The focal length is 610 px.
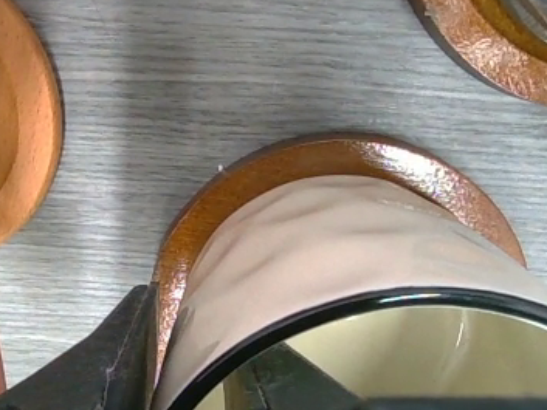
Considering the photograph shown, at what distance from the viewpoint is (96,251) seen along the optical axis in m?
0.178

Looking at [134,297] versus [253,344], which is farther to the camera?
[134,297]

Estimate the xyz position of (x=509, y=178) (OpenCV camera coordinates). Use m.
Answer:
(0.065, -0.007, 0.179)

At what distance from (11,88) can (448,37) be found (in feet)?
0.372

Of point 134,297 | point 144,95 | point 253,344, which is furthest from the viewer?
point 144,95

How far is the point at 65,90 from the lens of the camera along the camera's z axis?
164mm

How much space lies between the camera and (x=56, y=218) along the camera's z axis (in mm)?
174

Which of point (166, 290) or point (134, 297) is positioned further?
point (166, 290)

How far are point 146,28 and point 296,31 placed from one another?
0.040m

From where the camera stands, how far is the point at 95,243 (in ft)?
0.581

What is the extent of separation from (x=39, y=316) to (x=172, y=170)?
6.4 cm

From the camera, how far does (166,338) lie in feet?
0.573

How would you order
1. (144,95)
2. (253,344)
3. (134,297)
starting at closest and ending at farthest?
(253,344)
(134,297)
(144,95)

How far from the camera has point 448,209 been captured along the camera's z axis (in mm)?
170

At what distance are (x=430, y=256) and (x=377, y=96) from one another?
0.255 feet

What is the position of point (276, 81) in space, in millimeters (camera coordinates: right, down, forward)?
(0, -33, 168)

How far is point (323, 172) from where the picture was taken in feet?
0.542

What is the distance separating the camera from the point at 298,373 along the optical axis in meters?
0.092

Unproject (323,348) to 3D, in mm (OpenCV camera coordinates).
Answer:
(13, 39, 166)

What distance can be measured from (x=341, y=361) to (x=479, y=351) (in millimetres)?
35

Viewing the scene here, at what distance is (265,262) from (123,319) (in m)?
0.030

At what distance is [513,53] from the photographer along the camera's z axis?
0.524ft

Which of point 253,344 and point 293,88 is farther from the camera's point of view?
point 293,88
